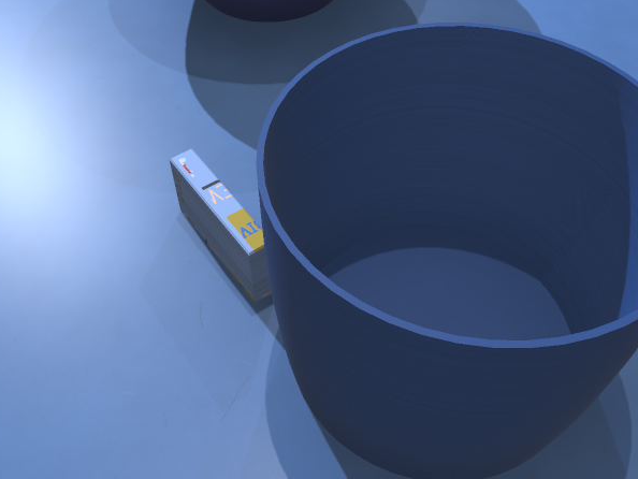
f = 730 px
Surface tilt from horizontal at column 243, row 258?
89°

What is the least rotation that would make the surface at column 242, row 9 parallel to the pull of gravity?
36°

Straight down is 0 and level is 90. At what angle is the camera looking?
38°

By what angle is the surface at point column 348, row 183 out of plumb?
4°

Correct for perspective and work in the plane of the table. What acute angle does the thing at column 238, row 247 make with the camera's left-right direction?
54°

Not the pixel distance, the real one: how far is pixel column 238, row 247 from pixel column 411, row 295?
9 cm

